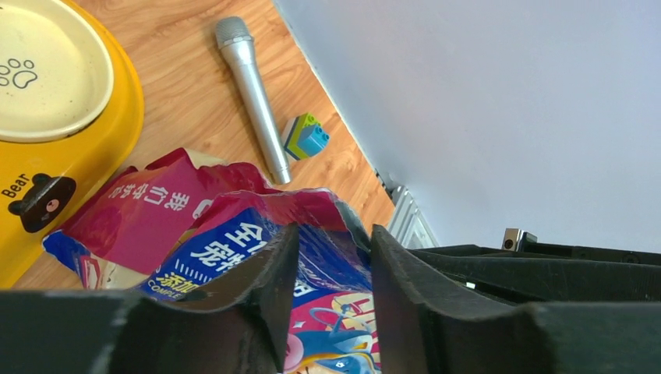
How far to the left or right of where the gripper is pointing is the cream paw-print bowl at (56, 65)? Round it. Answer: 10 in to the left to line up with the cream paw-print bowl.
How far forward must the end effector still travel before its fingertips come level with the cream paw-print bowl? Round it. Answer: About 8 in, forward only.
